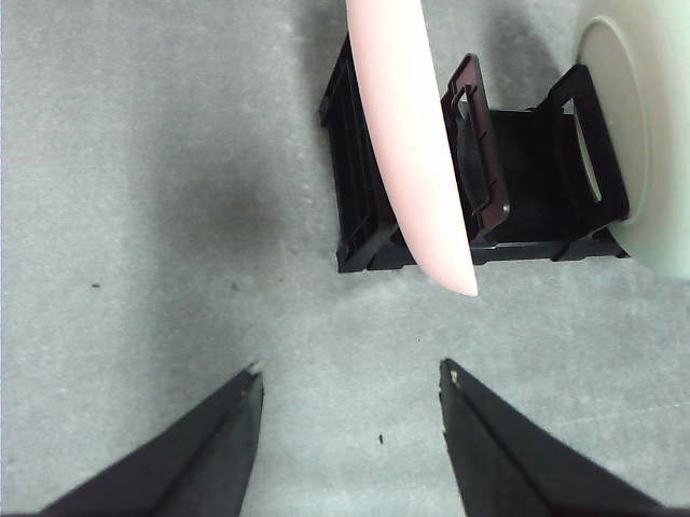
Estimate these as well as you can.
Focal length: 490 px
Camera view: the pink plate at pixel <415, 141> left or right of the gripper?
Right
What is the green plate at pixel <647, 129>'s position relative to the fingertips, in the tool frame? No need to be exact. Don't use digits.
Fifteen centimetres to the right, five centimetres up and fifteen centimetres forward
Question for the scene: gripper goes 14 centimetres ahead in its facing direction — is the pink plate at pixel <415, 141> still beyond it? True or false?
False
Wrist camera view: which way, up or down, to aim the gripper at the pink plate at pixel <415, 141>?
Up
